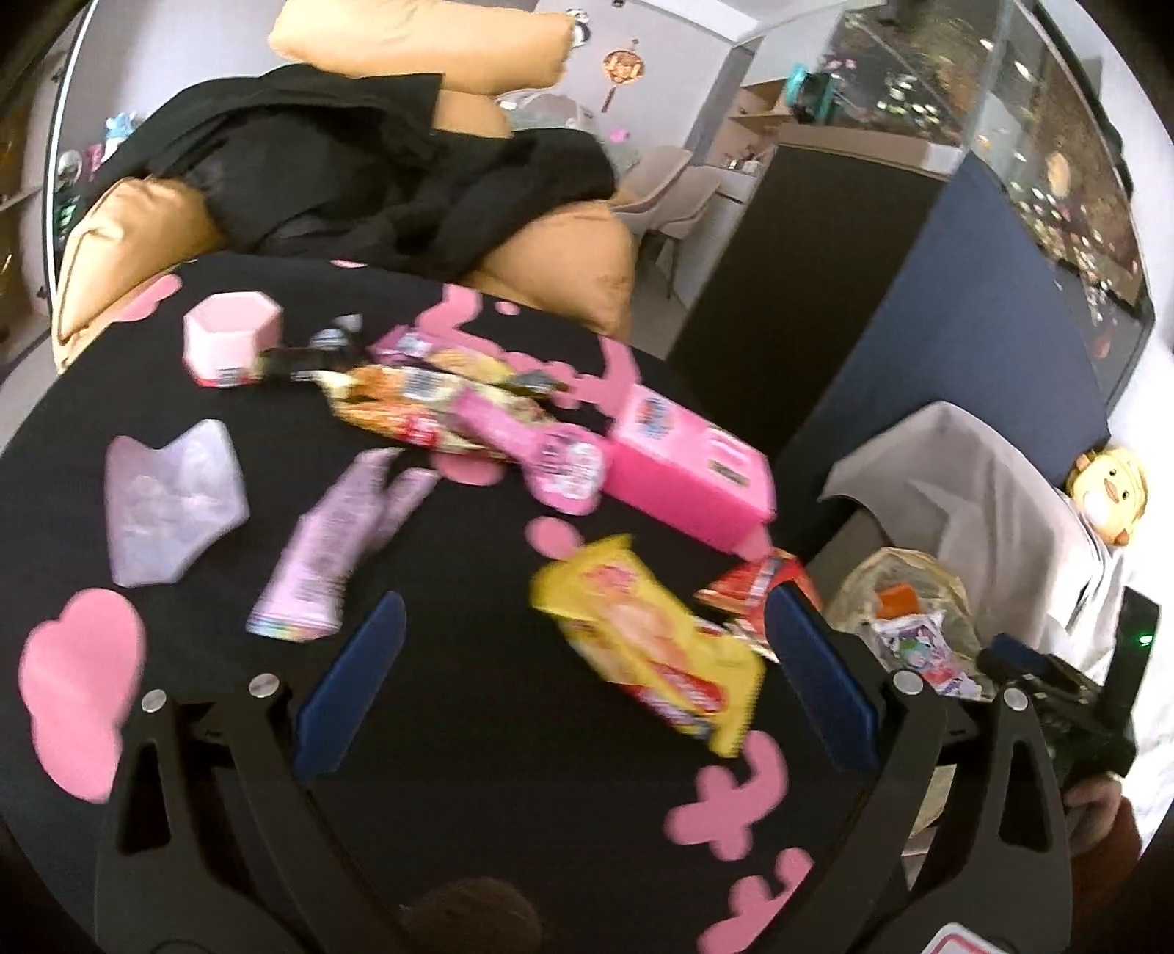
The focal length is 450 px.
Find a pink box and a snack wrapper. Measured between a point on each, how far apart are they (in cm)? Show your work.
Pink box: at (690, 475), depth ≈ 25.5 cm
Snack wrapper: at (617, 617), depth ≈ 19.4 cm
Offset in the image plane ≈ 7.8 cm
Depth offset = 25.5 - 19.4 = 6.1 cm
Total distance = √(offset in the image plane² + depth offset²) = √(7.8² + 6.1²) = 9.9 cm
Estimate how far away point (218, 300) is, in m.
0.200
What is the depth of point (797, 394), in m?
0.498
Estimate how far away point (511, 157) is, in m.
0.427
